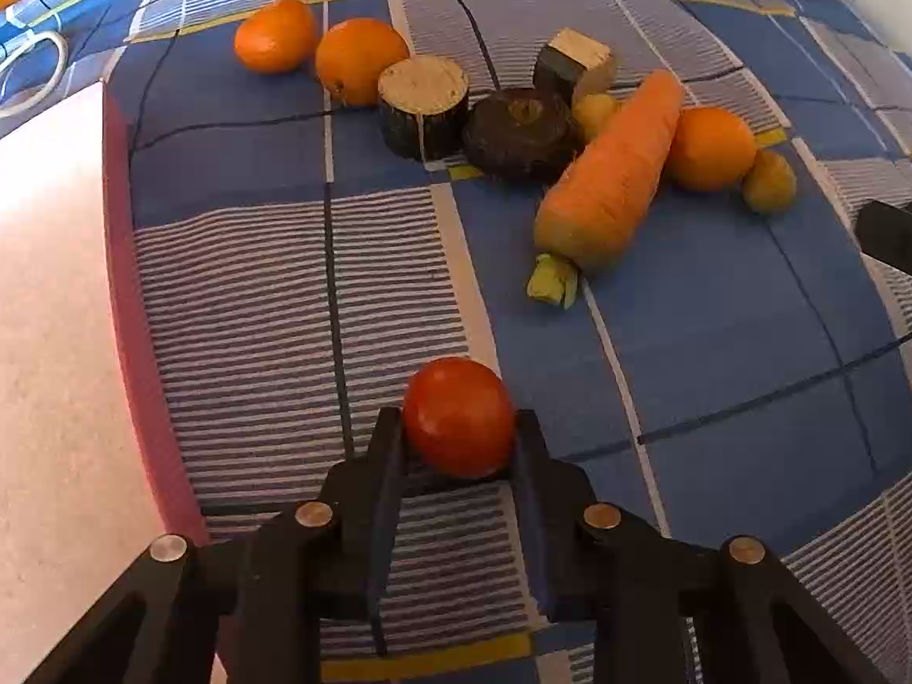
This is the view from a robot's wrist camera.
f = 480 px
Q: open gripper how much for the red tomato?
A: 27mm
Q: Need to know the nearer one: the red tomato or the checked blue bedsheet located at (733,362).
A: The red tomato
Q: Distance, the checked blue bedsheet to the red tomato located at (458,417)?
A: 97mm
